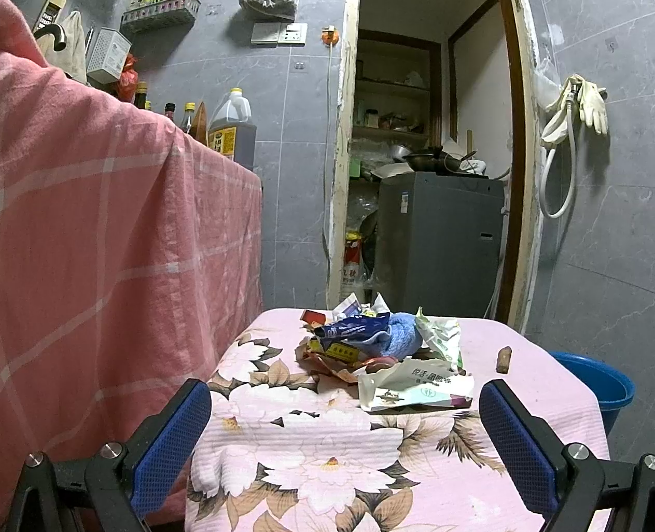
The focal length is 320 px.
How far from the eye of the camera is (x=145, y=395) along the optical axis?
0.846 ft

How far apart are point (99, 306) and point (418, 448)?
29.2cm

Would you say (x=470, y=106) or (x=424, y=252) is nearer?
(x=424, y=252)

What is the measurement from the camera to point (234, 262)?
0.532 metres

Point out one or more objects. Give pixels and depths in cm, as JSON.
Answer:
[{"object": "light blue rag", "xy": [400, 338], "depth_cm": 34.1}, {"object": "flat white packet", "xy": [416, 385], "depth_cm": 27.7}, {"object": "pink checked cloth", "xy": [80, 263], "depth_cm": 18.4}, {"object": "desk", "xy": [340, 512], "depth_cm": 16.3}, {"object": "dark blue packet", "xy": [351, 328], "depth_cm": 30.1}]

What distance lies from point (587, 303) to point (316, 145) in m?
1.030

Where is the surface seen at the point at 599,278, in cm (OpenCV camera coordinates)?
(88.4, 2.0, 75.9)

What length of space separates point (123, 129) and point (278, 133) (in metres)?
0.757

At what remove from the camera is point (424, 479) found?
0.639 feet

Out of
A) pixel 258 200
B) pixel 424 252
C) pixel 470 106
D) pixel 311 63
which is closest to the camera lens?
pixel 258 200

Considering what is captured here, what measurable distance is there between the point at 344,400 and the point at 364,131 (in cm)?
215.3

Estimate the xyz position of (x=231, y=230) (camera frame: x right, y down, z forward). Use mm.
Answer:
(-158, -60, 505)

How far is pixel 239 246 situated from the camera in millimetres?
563

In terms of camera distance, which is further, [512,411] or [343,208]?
[343,208]

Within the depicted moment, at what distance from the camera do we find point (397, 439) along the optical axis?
23.1 cm

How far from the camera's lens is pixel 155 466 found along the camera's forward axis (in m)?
0.064

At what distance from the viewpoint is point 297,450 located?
22.8 centimetres

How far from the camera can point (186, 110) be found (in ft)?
2.623
